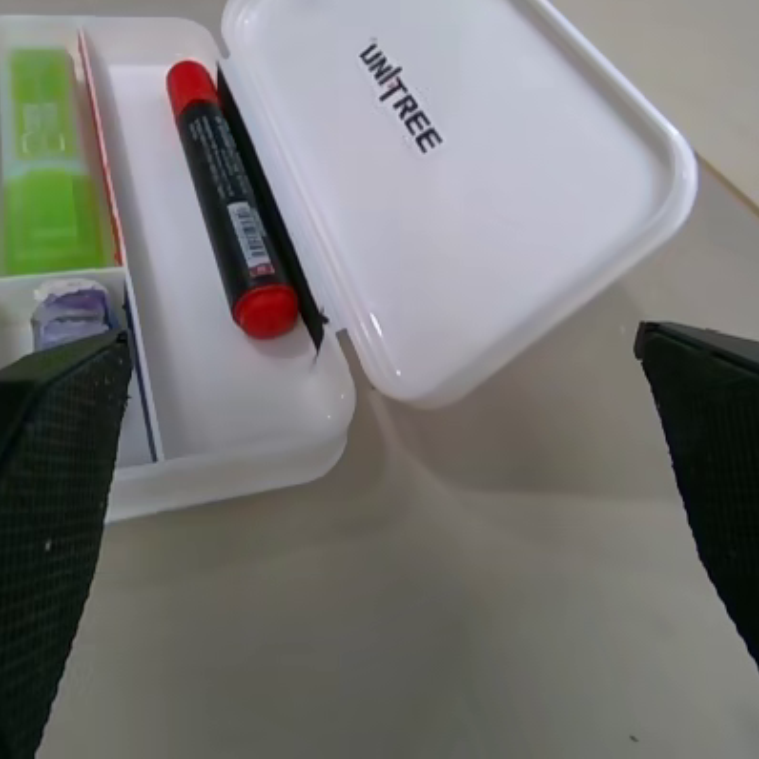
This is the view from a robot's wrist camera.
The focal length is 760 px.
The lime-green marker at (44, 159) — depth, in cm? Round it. 21 cm
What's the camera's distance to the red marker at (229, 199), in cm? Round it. 21 cm
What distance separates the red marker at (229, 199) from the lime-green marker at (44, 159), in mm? 55 mm
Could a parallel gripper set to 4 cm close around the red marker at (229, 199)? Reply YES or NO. YES
